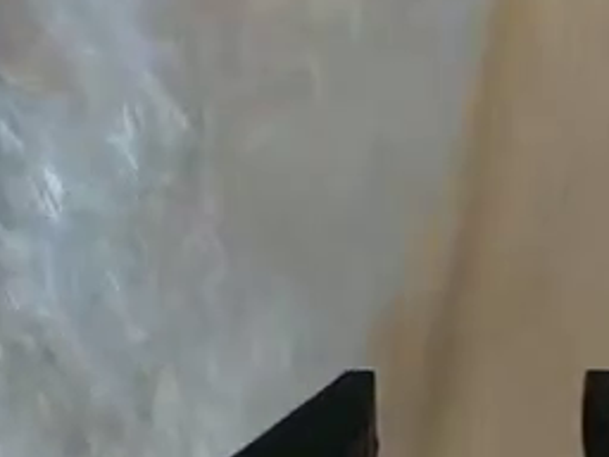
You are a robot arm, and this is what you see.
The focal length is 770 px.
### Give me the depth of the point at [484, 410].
16.2 centimetres

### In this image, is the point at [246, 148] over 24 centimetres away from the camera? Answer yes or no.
no

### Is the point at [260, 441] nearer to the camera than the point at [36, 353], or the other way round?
the point at [260, 441]

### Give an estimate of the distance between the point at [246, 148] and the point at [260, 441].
8.4 centimetres

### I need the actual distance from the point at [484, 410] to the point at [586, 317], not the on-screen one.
3.2 centimetres

